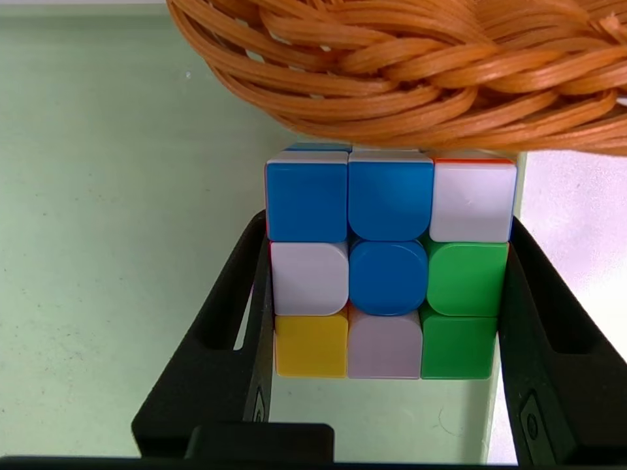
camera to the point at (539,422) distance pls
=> 8.1 centimeters
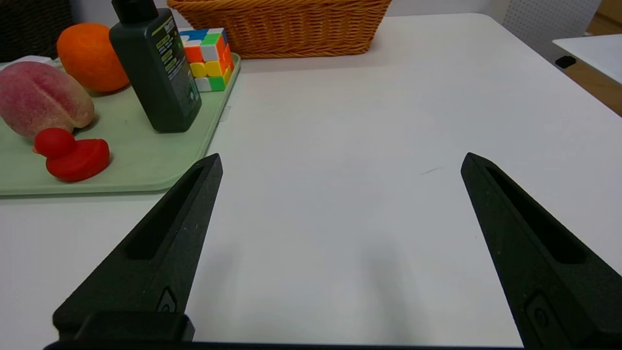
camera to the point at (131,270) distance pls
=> 7.4 centimeters
